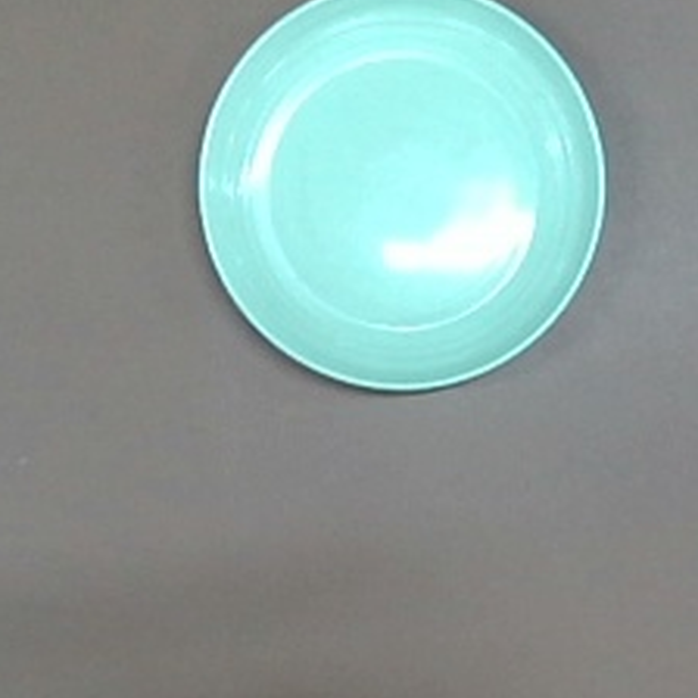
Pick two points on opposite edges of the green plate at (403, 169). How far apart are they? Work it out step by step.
Physical size ≈ 19.8 cm
Edge pixels: (200, 186), (602, 186)
Size in pixels = 602 − 200 = 402 px
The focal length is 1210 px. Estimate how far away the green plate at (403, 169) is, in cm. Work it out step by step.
Depth = focal length × physical size / size in pixels = 1210 × 19.8 / 402 = 59.6 cm
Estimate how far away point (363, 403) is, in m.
0.619
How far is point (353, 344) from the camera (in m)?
0.605
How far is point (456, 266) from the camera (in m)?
0.608
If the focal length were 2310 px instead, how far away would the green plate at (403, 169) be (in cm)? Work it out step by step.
Depth = focal length × physical size / size in pixels = 2310 × 19.8 / 402 = 113.8 cm
